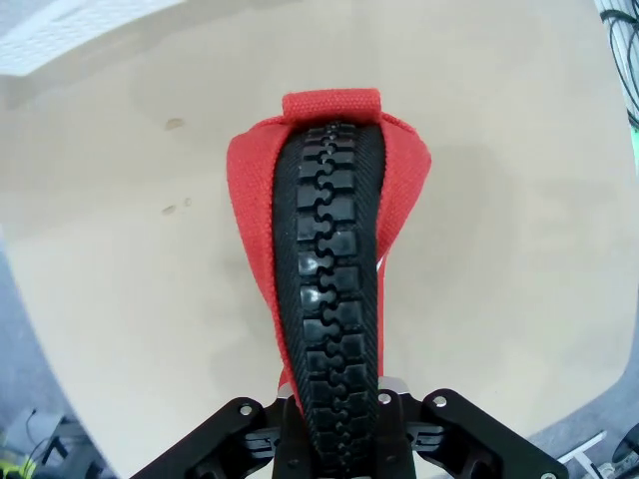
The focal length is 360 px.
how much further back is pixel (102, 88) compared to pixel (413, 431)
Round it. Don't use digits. Eleven centimetres
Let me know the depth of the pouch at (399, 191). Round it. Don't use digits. Ten centimetres
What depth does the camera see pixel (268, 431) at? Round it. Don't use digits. Ten centimetres
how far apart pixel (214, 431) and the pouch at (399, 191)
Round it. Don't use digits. Nine centimetres
